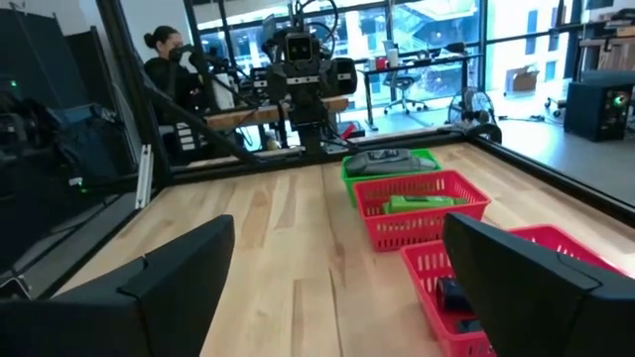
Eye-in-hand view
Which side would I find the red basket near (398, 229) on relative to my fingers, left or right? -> Right.
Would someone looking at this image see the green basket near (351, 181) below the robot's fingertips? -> No.
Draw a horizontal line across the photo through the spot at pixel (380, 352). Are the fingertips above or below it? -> Above.
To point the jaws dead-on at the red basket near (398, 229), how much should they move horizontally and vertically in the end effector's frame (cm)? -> Right by 8.8 centimetres, then down by 14.0 centimetres.
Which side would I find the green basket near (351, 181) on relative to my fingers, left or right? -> Right.
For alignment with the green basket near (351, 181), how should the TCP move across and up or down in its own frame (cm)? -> Right by 4.4 centimetres, then down by 12.8 centimetres.
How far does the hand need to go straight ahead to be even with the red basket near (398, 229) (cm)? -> 24.7 centimetres.
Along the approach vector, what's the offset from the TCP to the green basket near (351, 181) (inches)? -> 14.7 inches.
